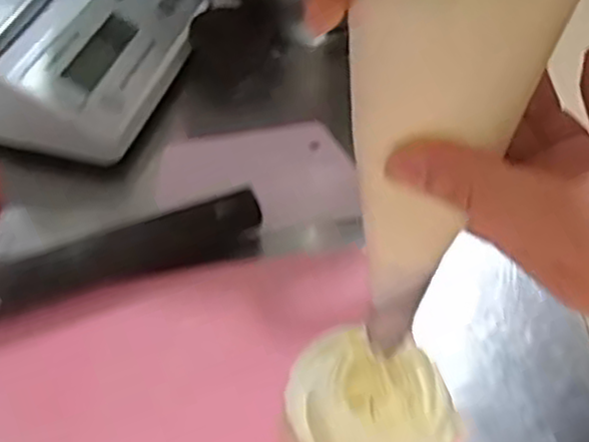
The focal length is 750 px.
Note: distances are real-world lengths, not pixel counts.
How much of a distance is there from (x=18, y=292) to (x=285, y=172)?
17.3cm

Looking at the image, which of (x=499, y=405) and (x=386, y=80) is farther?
(x=499, y=405)

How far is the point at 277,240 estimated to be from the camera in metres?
0.434

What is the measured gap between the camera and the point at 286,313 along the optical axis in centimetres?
38.6

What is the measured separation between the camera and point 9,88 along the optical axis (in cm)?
44.8

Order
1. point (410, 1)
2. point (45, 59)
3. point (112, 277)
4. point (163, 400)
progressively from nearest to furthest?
1. point (410, 1)
2. point (163, 400)
3. point (112, 277)
4. point (45, 59)

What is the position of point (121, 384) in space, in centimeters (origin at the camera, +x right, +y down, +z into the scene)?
(-8.2, 7.7, 36.1)

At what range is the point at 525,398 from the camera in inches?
14.41

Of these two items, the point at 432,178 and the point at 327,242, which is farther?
the point at 327,242

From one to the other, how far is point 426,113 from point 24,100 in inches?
12.44

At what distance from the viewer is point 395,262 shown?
0.810 feet

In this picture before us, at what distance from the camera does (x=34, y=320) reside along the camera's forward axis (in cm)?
38.7

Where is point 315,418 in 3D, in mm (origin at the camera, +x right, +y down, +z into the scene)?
(8, 77, 298)

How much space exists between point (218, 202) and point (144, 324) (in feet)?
0.268

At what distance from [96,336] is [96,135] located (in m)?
0.144

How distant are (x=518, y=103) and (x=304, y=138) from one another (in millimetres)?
284

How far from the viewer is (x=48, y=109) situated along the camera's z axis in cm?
45.3

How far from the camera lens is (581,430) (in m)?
0.355

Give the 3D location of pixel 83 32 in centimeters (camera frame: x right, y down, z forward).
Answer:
(-14.1, -12.6, 49.2)

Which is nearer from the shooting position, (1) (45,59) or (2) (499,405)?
(2) (499,405)

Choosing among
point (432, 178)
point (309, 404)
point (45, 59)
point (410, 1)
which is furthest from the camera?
point (45, 59)

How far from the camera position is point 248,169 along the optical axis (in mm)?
466

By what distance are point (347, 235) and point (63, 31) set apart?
9.10 inches
